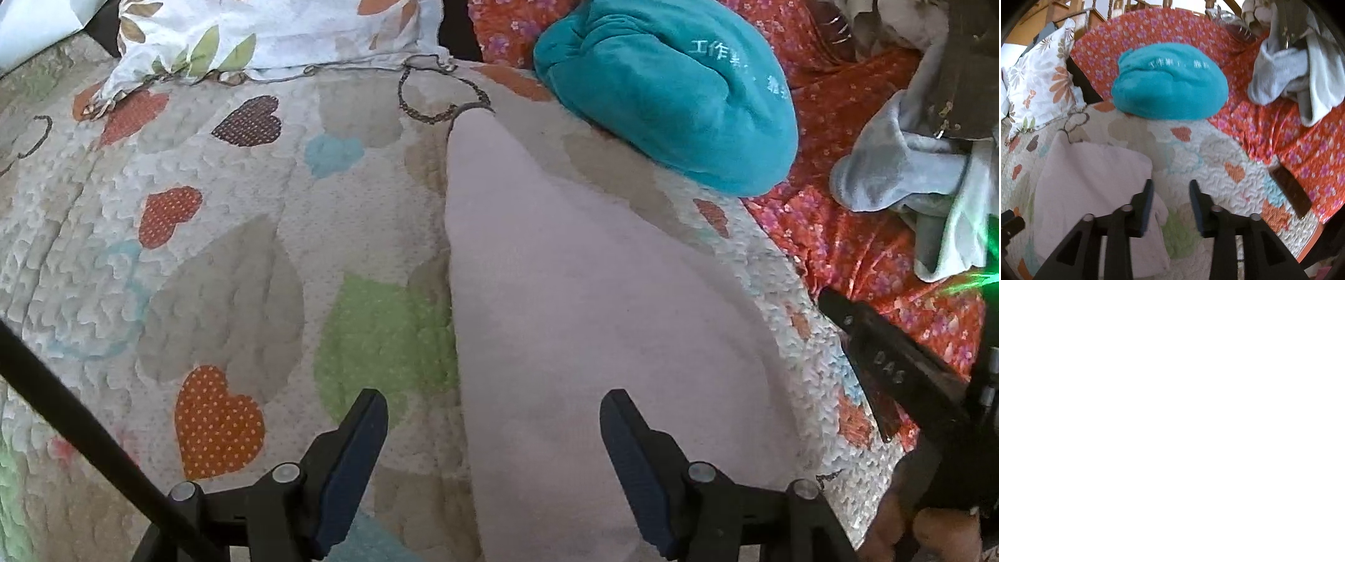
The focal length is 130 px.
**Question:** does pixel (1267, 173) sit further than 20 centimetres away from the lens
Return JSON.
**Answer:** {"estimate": true}

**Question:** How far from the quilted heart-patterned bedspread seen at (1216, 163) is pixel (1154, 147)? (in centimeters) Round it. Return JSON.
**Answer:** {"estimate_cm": 15}

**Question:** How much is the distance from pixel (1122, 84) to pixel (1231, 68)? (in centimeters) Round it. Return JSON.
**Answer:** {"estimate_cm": 42}

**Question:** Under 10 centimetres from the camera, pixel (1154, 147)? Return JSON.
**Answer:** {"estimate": false}

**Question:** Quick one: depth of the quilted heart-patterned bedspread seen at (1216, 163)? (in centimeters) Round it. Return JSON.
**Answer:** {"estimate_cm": 29}

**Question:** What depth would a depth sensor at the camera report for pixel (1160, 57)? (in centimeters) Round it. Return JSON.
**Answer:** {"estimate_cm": 29}

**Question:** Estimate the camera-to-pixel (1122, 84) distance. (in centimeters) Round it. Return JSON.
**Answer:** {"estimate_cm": 32}

